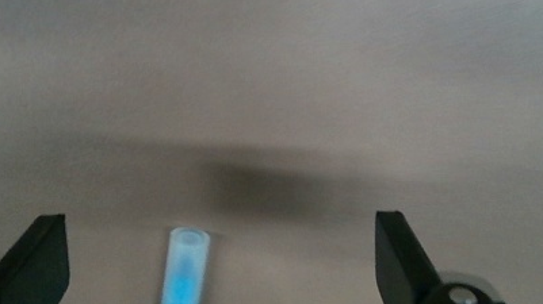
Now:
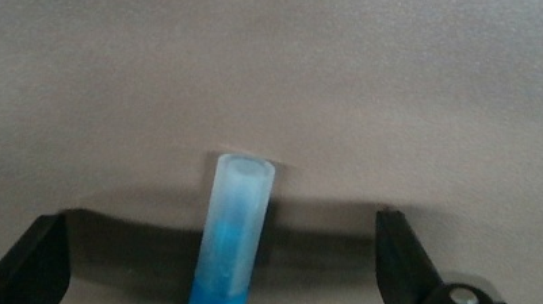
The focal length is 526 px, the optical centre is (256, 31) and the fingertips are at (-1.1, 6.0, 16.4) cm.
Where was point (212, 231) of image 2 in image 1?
[169, 281]
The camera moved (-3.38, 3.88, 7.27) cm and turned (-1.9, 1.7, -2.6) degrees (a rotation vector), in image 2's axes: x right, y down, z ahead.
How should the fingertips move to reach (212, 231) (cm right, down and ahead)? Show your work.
Match in image 1: (169, 281)
Lens distortion: small
With the camera's turn undone = (169, 281) rotated by (1.9, -1.7, 2.6) degrees = (144, 257)
Shift in x = 144 - 212 = -68 px
Pixels from centre = 144 - 256 = -112 px
Depth = (focal length × move right - pixels from centre × move ahead) / shift = (526 × (-3.38) - (-112) × 7.27) / (-68) = (-1777.88 - (-814.24)) / (-68) = -963.64 / (-68) = 14.2 cm
Right of the camera = (x - centre x) × depth / focal length = (212 - 256) × 14.2 / 526 = -1.2 cm
Down from the camera = (y - centre y) × depth / focal length = (231 - 31) × 14.2 / 526 = 5.4 cm
Offset = (right, down, depth) - fingertips = (-1.2, 5.4, 14.2) - (-1.1, 6.0, 16.4) = (-0.1, -0.6, -2.2) cm
Would the fingertips close on that exact spot? yes
